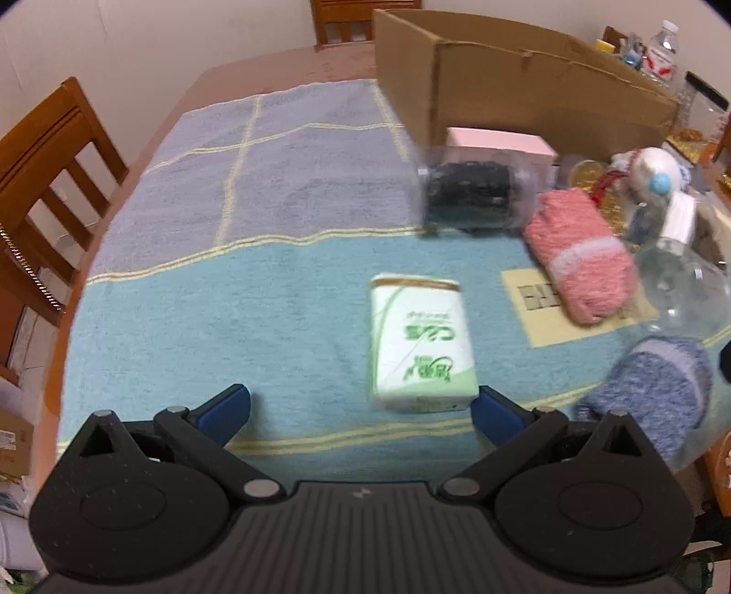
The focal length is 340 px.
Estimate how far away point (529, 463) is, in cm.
6.8
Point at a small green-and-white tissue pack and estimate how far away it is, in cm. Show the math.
Position in the image: (422, 359)
Edge pixels: (371, 343), (470, 343)
Apparent size = 470 - 371 = 99 px
Physical size ~ 4.4 cm
Depth = focal length * physical size / apparent size = 340 * 4.4 / 99 = 15.1 cm
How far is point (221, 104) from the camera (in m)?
0.37
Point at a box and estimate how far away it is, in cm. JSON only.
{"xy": [447, 69], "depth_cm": 18.4}
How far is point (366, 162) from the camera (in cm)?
26.0
